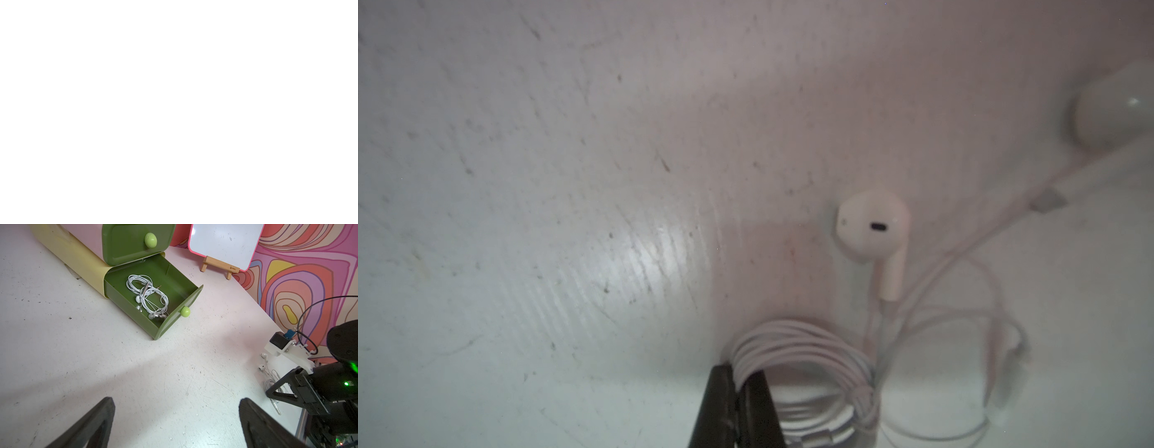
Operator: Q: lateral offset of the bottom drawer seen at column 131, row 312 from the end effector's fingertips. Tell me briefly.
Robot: 9.2cm to the left to line up with the bottom drawer seen at column 131, row 312.
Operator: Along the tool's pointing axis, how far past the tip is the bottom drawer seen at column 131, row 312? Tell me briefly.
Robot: 16.9cm in the pointing direction.
